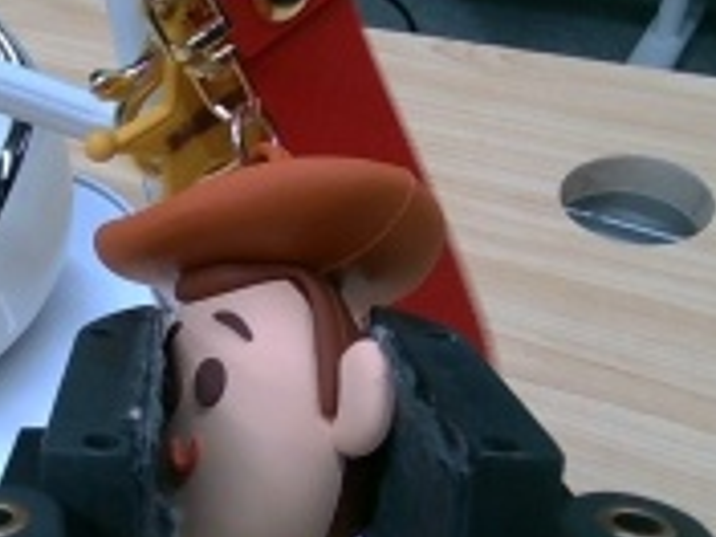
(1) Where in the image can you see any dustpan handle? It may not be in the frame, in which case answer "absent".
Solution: absent
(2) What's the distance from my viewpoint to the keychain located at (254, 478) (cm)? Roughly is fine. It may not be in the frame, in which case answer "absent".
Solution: About 8cm.
